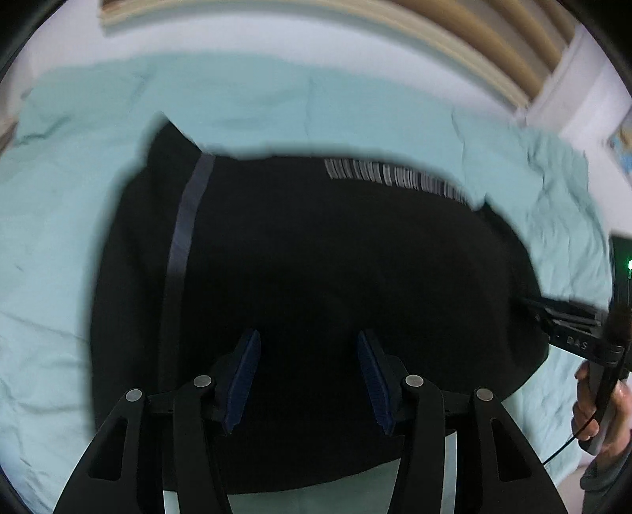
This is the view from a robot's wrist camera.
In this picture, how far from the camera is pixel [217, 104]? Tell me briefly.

It's 35.3 cm away.

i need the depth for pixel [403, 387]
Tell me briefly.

About 7.5 cm from the camera.

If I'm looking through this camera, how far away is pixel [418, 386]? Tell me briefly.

I'd estimate 7.3 cm.

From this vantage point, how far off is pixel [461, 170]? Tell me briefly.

42.9 cm or so.

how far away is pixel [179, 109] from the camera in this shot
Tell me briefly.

Close to 33.3 cm.

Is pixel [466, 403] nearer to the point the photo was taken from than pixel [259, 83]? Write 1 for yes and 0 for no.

1

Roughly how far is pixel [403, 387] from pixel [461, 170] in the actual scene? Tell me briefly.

Best guess: 52.9 cm.

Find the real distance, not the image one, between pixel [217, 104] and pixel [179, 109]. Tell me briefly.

Around 7.2 cm.

